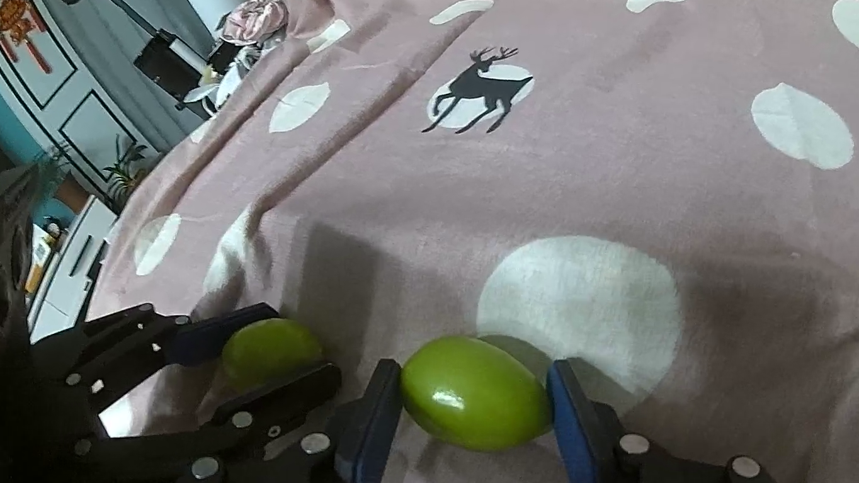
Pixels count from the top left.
Q: how big is the smooth oval green fruit seen at (470, 394) lengthwise
a: 6.7 inches b: 1.8 inches c: 3.4 inches
A: b
